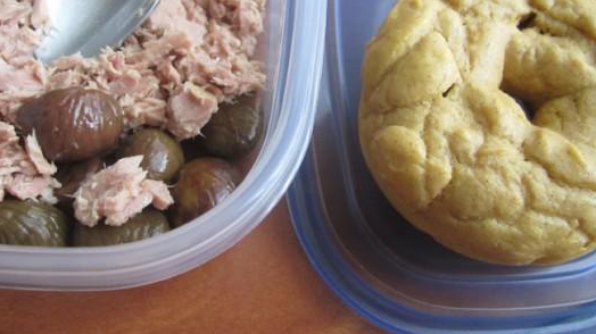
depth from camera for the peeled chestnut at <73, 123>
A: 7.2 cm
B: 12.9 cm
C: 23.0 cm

C

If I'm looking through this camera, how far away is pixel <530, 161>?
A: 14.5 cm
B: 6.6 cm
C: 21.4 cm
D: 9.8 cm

C

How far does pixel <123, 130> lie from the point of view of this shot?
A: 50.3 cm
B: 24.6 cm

B

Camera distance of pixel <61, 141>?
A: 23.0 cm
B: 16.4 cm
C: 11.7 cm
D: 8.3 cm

A

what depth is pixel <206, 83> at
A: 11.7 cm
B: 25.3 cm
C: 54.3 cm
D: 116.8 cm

B

